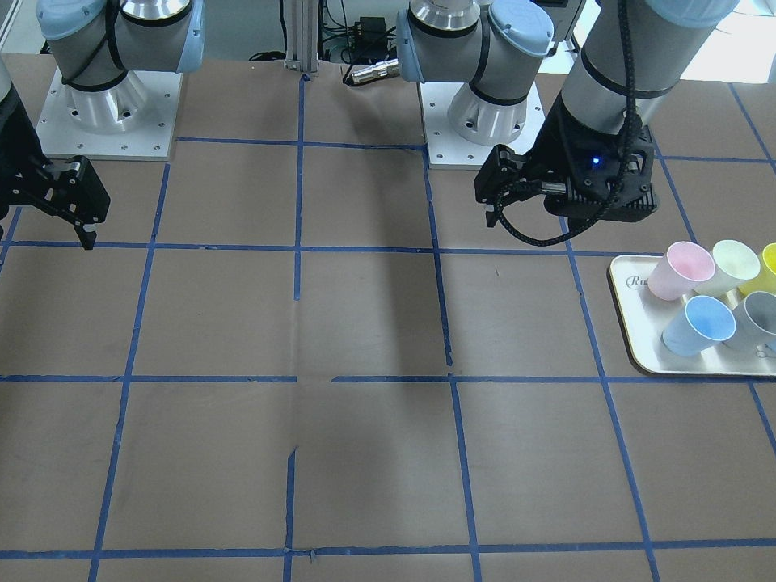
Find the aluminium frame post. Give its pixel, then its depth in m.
(302, 16), 1.090 m
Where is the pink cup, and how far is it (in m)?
(685, 263), 0.934 m
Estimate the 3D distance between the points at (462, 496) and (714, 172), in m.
0.831
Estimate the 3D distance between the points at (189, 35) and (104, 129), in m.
0.267
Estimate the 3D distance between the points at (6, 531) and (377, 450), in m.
0.498
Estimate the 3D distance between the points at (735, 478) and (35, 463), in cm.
98.6
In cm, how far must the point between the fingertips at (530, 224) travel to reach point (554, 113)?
15.6
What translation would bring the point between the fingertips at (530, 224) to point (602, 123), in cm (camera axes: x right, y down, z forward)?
-0.3, -5.7, -17.7
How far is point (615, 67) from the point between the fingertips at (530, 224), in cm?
23.2
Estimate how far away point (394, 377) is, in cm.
86.2
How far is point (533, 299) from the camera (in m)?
0.945
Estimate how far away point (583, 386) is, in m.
0.869
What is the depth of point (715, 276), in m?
0.900
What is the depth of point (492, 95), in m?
1.016
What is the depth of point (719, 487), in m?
0.800
